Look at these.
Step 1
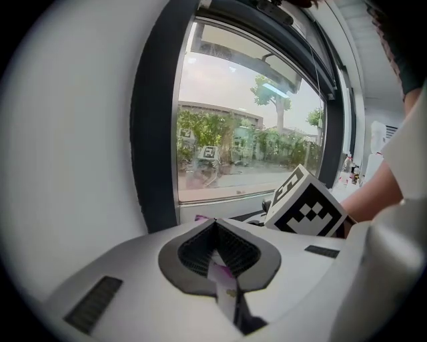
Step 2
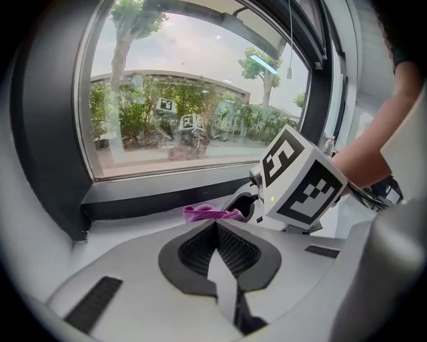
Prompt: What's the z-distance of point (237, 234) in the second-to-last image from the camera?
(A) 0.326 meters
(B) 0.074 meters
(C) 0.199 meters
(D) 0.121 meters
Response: (B)

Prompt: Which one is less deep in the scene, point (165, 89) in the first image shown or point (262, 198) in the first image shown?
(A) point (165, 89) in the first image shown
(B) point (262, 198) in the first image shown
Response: (A)

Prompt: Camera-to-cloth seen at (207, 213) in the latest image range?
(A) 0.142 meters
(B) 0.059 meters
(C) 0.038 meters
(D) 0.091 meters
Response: (A)

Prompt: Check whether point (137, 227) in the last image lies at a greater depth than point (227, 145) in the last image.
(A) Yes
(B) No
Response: (B)

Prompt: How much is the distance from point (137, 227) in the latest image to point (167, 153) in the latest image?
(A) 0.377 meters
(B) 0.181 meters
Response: (B)

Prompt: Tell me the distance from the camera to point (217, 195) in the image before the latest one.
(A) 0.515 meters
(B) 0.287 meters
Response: (B)

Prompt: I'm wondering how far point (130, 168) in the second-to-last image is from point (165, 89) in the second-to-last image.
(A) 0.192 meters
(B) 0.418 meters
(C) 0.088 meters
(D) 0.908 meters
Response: (C)

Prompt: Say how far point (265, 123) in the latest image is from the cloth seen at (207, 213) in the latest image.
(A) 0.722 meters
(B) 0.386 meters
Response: (B)

